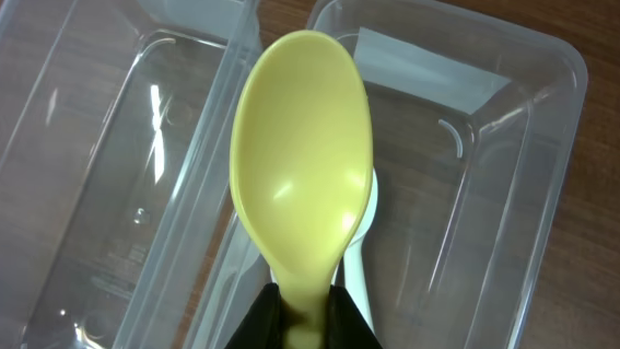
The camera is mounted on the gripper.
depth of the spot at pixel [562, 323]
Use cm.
around 24.1 cm

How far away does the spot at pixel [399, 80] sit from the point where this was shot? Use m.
around 0.242 m

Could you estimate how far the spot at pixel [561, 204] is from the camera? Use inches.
around 9.9 in

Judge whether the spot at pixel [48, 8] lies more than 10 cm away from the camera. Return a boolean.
true

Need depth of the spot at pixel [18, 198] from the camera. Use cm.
around 27.2 cm

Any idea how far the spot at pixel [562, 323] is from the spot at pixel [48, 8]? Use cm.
around 37.9 cm

